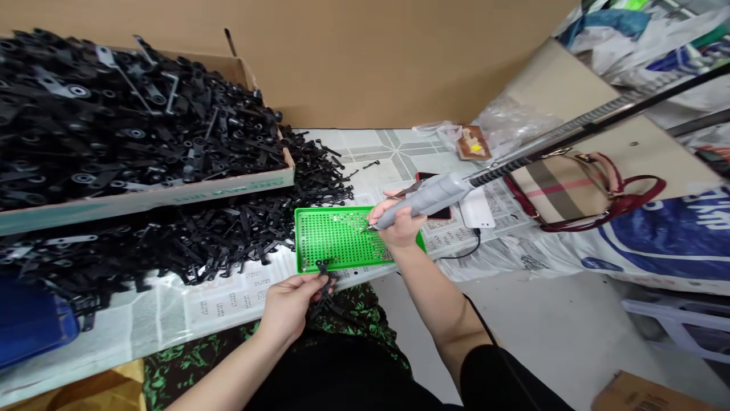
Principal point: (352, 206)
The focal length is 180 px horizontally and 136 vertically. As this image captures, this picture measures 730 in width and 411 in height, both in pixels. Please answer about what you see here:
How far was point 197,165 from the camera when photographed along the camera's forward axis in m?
0.19

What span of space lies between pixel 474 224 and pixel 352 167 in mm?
339

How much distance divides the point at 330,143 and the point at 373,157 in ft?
0.38

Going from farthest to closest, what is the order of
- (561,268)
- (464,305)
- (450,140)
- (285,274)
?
(561,268), (450,140), (285,274), (464,305)

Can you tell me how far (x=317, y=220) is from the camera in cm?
35.3

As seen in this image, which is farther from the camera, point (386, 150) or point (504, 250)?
point (504, 250)

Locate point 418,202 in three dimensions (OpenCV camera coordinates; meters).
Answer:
(0.079, -0.007, 0.213)

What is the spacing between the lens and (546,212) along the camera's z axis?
46.9cm

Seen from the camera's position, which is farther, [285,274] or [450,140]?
[450,140]

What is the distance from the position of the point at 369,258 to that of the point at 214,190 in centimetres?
28.6

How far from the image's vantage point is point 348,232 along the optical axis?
356 mm

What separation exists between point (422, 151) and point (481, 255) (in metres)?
0.68

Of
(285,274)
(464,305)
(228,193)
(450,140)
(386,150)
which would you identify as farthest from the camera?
(450,140)

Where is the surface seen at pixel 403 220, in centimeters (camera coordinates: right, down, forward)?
(6.4, 2.2, 22.2)

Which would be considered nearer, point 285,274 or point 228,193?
point 228,193

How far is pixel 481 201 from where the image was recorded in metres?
0.44

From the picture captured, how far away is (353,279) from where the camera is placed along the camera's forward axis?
1.082ft

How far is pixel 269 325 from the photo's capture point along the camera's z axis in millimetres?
216

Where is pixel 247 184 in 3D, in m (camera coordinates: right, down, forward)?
(-0.125, -0.036, 0.211)

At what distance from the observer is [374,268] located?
1.152 ft

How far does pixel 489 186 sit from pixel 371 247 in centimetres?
43.4

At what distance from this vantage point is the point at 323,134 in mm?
451

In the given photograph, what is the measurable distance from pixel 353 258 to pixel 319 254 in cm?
6.6
